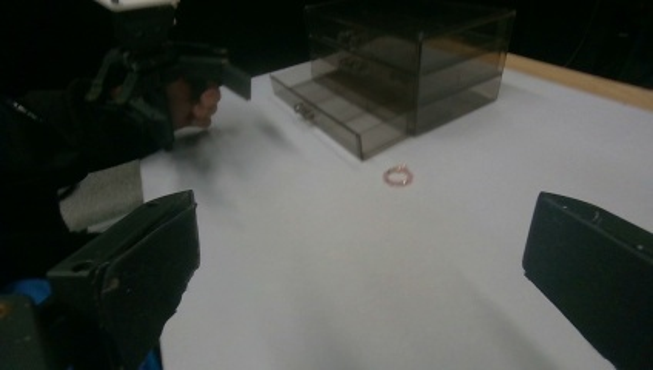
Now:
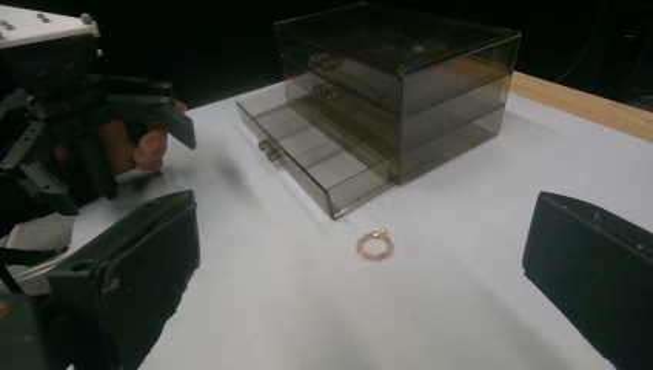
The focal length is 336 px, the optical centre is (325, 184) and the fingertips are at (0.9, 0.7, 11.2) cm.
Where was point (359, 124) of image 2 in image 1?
[380, 90]
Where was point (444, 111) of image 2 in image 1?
[453, 76]
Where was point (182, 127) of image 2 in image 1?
[241, 81]
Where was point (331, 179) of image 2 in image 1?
[361, 127]
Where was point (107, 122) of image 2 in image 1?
[176, 79]
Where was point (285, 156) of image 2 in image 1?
[319, 114]
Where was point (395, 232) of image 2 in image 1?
[414, 167]
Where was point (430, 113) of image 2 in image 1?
[442, 75]
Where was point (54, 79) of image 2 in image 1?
[145, 40]
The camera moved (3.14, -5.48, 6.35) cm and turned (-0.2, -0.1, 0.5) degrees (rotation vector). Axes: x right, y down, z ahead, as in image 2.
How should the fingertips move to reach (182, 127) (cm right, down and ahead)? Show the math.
Match in image 1: (241, 81)
Lens distortion: small
Corrected for the turn = (241, 81) rotated by (0.2, 0.1, -0.5) degrees = (241, 80)
Disparity in x = 241 − 182 = 59 px
Pixels from centre = 241 − 325 = -84 px
Depth = (focal length × move right − pixels from centre × move ahead) ÷ disparity = (336 × 3.14 − (-84) × 6.35) ÷ 59 = (1055.04 − (-533.4)) ÷ 59 = 1588.44 ÷ 59 = 26.9 cm
Right of the camera ≈ -11.6 cm
Down from the camera ≈ -4.6 cm
From the fingertips = (right, down, depth) − fingertips = (-11.6, -4.6, 26.9) − (0.9, 0.7, 11.2) = (-12.5, -5.3, 15.7) cm
Between the fingers? no
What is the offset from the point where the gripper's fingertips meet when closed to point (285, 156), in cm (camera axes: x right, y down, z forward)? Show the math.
Match in image 1: (319, 114)
Lens distortion: small
Corrected for the turn = (319, 114) rotated by (0.2, 0.1, -0.5) degrees = (319, 113)
Disparity in y = 113 − 156 = -43 px
Pixels from centre = 113 − 184 = -71 px
Depth = (focal length × move down − pixels from centre × move ahead) ÷ disparity = (336 × (-5.48) − (-71) × 6.35) ÷ (-43) = (-1841.28 − (-450.85)) ÷ (-43) = -1390.43 ÷ (-43) = 32.3 cm
Right of the camera = (x − centre x) × depth ÷ focal length = (285 − 325) × 32.3 ÷ 336 = -3.8 cm
Down from the camera = (y − centre y) × depth ÷ focal length = (156 − 184) × 32.3 ÷ 336 = -2.7 cm
From the fingertips = (right, down, depth) − fingertips = (-3.8, -2.7, 32.3) − (0.9, 0.7, 11.2) = (-4.7, -3.4, 21.1) cm
Between the fingers? no
